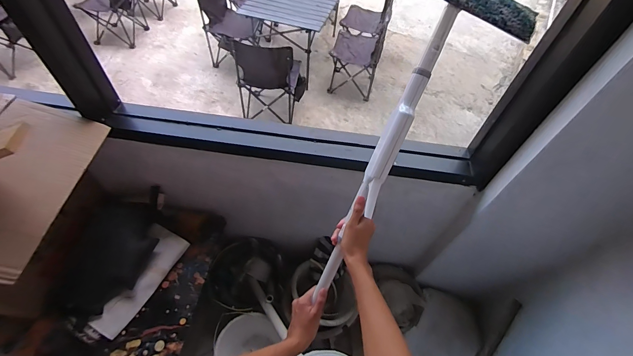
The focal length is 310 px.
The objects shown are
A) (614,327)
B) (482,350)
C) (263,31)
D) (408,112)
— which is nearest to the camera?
(408,112)

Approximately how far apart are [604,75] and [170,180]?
109.9 centimetres

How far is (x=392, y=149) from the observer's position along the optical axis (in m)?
0.501

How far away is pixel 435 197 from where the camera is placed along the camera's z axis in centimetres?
89.5

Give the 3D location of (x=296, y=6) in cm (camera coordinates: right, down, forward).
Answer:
(-13.6, -114.5, 206.6)

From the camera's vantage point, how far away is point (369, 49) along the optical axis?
2121 millimetres

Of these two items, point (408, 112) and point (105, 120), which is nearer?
point (408, 112)

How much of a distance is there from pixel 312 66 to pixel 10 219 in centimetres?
211.5

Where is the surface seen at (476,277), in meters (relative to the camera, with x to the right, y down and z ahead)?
(0.544, 0.337, 1.051)

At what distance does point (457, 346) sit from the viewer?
3.693 feet

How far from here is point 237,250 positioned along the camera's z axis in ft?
4.134

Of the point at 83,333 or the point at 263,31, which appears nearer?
the point at 83,333

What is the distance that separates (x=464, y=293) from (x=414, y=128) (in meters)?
1.283

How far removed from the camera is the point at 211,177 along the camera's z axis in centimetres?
104.6

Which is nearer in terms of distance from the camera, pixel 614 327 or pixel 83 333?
pixel 614 327

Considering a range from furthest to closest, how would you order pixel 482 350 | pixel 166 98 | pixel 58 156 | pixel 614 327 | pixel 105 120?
pixel 166 98 → pixel 482 350 → pixel 105 120 → pixel 58 156 → pixel 614 327

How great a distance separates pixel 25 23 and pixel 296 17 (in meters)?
1.657

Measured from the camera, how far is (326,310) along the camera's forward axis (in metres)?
1.139

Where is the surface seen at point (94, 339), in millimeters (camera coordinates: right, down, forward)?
(-608, 443, 851)

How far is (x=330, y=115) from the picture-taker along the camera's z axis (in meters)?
2.114

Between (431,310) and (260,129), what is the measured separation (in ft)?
3.023

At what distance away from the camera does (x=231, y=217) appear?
1.115 m

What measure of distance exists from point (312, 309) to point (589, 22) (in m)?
0.656
